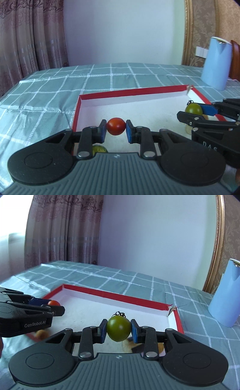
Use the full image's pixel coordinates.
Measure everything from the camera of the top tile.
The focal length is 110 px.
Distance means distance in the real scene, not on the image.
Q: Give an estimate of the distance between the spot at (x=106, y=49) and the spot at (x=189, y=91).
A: Around 94.9 centimeters.
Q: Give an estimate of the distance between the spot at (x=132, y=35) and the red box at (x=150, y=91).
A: Around 86.6 centimeters.
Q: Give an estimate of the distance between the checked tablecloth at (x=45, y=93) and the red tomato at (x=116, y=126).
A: Around 30.8 centimeters.
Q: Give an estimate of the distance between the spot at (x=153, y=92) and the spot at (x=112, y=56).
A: Around 90.7 centimeters.
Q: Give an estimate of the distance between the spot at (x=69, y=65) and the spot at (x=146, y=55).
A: Around 88.3 centimeters.
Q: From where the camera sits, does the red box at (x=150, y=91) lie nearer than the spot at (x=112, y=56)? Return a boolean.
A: True
